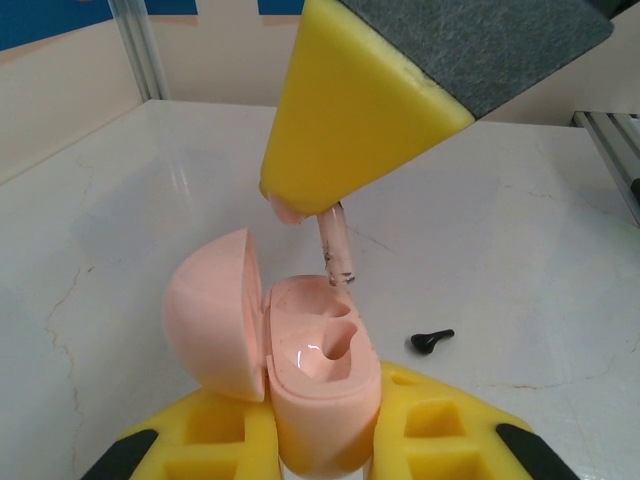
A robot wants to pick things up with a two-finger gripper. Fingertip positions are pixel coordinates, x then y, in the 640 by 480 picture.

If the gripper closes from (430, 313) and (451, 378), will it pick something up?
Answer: Yes

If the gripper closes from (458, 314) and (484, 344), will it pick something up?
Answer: No

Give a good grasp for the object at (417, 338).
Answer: [[419, 328], [442, 360]]

